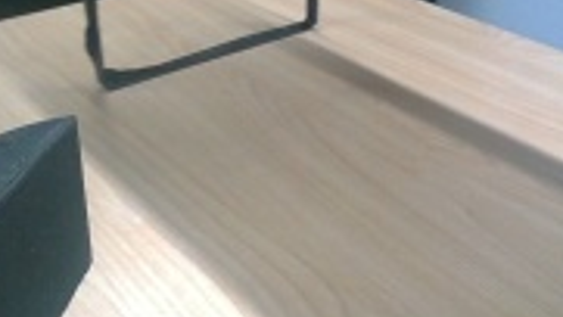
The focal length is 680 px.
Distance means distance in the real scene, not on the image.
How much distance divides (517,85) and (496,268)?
10.85 inches

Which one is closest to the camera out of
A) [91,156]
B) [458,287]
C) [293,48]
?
[458,287]

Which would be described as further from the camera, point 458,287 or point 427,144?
point 427,144

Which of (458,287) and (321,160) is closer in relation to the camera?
(458,287)

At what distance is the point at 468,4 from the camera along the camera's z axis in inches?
84.35

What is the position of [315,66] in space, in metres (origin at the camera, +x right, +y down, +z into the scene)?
(0.034, -0.090, 0.657)

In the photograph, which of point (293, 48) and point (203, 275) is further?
point (293, 48)

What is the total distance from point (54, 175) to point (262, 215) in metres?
0.372

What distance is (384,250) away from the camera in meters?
0.432

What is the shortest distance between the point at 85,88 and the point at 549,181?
391 millimetres

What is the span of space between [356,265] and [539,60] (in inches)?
15.16

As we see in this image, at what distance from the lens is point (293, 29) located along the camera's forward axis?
73.1cm

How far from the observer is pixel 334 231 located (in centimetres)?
44.8

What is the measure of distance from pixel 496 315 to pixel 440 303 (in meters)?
0.032

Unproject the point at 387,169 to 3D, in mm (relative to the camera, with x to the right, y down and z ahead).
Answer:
(80, 8, 509)

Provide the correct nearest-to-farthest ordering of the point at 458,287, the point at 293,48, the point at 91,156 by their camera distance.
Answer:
1. the point at 458,287
2. the point at 91,156
3. the point at 293,48

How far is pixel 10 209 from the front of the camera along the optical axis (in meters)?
0.079

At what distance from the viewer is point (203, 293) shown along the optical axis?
1.309 feet

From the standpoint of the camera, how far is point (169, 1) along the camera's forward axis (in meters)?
0.794

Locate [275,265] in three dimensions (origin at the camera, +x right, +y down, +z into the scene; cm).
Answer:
(-0.3, 6.5, 41.9)

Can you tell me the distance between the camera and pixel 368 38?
721 mm

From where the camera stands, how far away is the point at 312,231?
44.8cm

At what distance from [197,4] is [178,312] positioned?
48.4cm
